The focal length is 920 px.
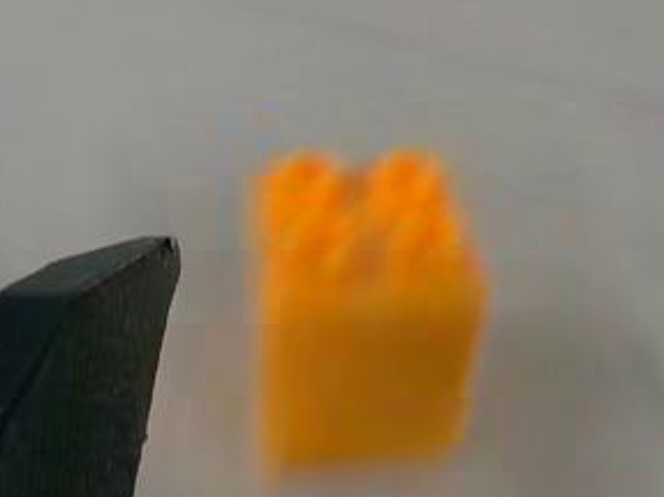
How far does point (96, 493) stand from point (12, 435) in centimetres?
1.5

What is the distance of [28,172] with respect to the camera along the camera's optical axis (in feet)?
0.64

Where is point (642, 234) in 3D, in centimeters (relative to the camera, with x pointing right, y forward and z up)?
(6.3, 18.0, 0.3)

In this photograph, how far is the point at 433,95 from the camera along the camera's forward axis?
0.22 metres

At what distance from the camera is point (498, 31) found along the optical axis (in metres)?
0.25

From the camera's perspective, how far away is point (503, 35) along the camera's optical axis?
0.24 m

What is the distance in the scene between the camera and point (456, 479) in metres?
0.14

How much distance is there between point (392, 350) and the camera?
0.431 ft

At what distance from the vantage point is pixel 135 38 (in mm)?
237

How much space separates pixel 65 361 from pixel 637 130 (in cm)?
17.0

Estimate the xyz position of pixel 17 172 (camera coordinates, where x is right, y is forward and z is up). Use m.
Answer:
(-0.064, 0.194, 0.016)

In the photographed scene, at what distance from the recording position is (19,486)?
0.223 ft

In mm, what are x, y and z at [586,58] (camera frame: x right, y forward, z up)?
(68, 236, 51)

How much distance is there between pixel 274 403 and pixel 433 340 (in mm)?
26

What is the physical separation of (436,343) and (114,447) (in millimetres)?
58

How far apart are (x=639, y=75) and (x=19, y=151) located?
0.15 meters

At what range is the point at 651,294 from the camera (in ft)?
0.54
